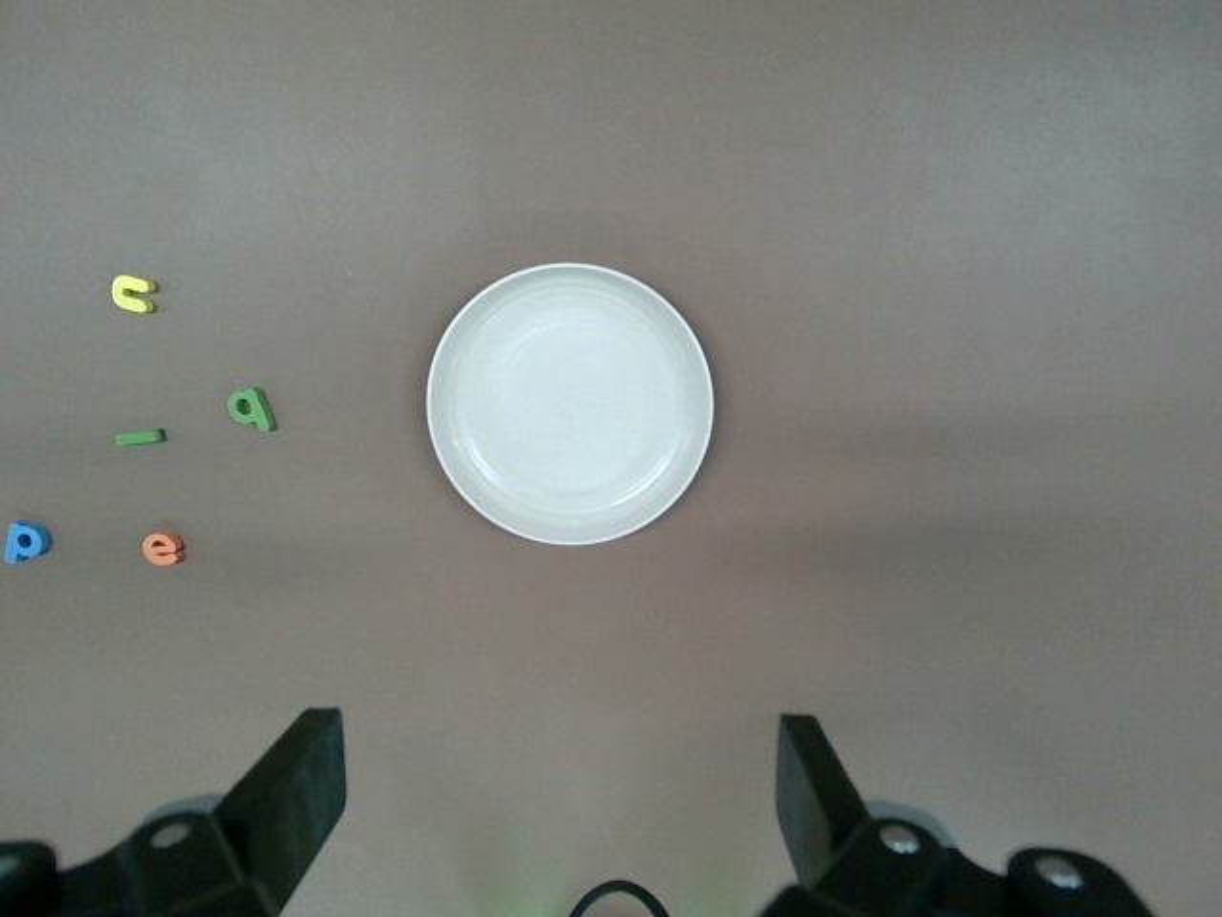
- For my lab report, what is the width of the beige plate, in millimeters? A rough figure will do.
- About 200 mm
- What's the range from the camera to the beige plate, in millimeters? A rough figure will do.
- About 534 mm
